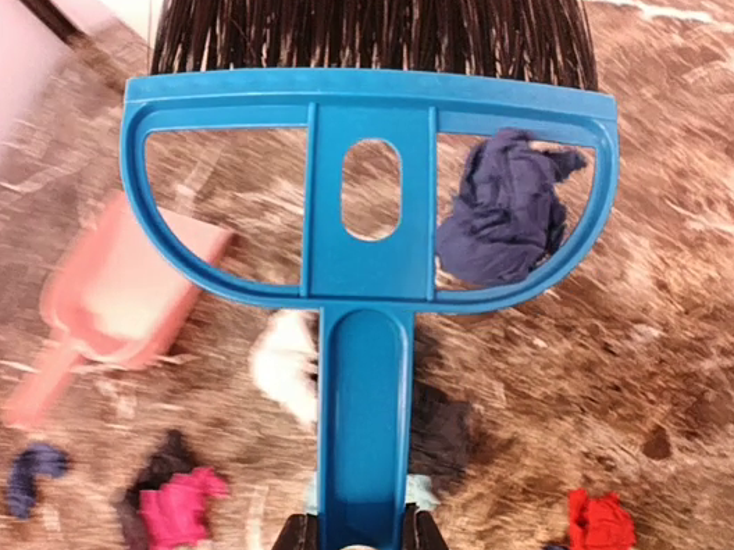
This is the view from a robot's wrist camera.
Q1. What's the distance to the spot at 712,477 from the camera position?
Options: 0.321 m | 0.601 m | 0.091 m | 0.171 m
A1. 0.171 m

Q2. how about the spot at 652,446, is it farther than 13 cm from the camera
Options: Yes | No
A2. Yes

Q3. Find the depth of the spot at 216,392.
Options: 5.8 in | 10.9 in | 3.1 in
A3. 10.9 in

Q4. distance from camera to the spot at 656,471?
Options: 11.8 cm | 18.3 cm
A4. 18.3 cm

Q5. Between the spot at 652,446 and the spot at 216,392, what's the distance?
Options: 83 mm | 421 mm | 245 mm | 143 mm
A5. 245 mm

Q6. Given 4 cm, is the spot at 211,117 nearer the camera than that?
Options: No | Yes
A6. No

